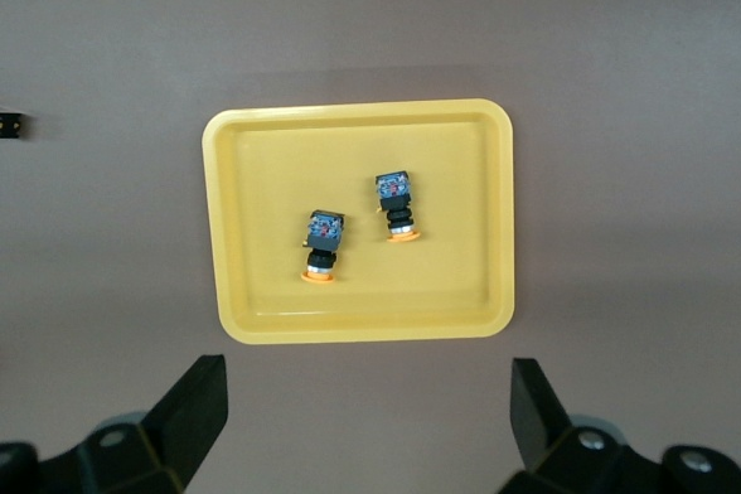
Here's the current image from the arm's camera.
Please report the left/right offset of the yellow tray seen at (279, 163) from the gripper. Reply in plain English.
Close to 130 mm to the left.

How much further along its pointing direction must the tool tip go to reach the level of the yellow tray? Reply in plain English.
401 mm ahead.

